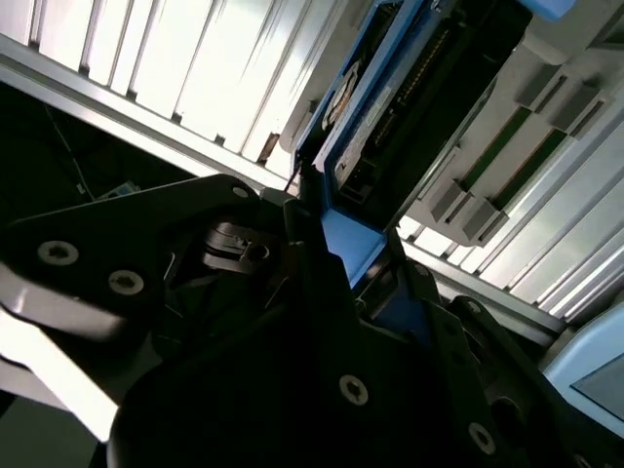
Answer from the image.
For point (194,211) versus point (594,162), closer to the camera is point (194,211).
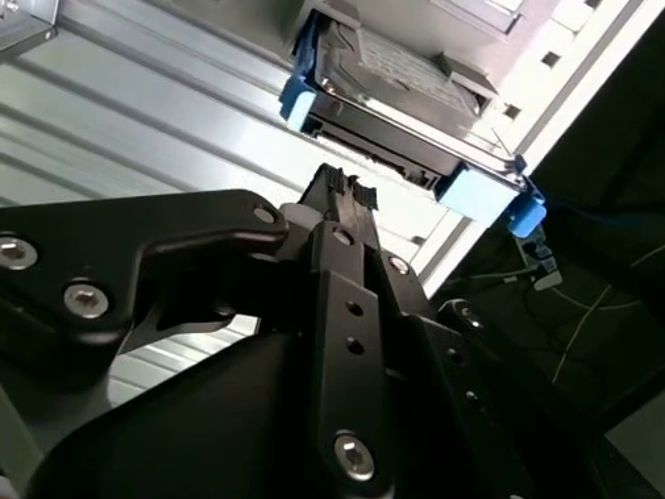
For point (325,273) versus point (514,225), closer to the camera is point (325,273).
